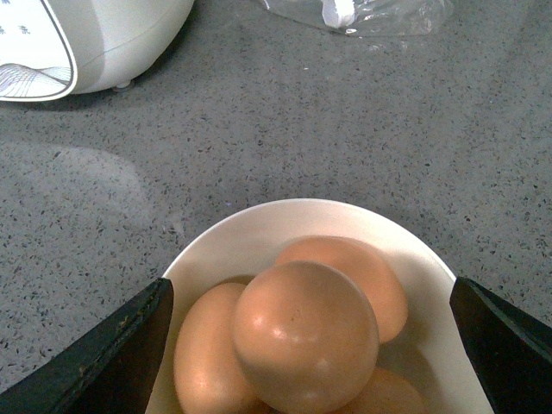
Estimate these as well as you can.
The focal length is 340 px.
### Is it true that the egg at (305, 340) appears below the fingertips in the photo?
Yes.

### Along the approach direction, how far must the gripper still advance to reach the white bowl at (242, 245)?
4.1 cm.

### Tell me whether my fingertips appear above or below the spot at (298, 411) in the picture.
Above.

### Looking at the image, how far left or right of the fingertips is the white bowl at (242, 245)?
Left 2.2 cm.

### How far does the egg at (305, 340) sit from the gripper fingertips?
2.1 cm.

